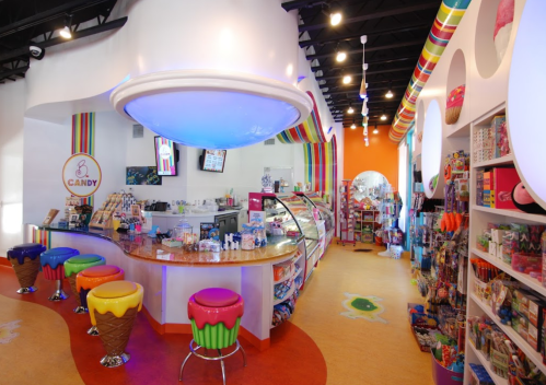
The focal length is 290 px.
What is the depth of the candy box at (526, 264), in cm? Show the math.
Opposite edges: (511, 263), (541, 263)
Real span ≈ 17.5 cm
Span in the image = 541 − 511 = 30 px
Distance from the camera = focal length × real span ÷ span in the image = 290 × 17.5 ÷ 30 = 169.2 cm
